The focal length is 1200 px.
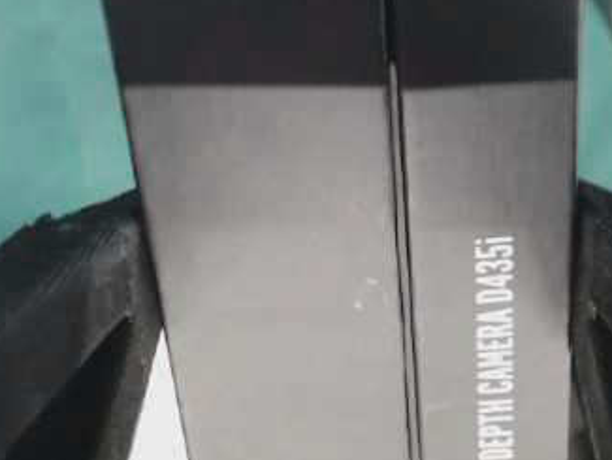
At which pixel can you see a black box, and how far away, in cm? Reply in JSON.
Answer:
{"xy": [332, 97], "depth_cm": 13.8}

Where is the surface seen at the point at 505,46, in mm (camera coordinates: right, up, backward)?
(22, 21, -134)

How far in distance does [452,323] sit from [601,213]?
0.025 meters

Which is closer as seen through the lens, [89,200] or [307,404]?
[307,404]

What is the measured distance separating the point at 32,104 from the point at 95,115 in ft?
0.079

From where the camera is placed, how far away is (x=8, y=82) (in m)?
0.460

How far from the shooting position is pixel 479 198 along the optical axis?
0.144m

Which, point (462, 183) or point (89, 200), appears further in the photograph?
point (89, 200)

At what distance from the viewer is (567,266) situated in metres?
0.149

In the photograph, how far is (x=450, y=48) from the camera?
5.27 inches

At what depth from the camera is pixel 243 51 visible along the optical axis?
0.135 m

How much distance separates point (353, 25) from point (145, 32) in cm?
2.3

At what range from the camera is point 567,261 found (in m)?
0.148

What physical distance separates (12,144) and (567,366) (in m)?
0.356

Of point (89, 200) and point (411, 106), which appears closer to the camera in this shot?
point (411, 106)

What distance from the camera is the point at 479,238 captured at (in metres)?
0.147

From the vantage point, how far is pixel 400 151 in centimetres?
14.1

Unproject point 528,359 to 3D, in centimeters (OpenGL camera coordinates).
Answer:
(2.9, -1.7, -15.6)
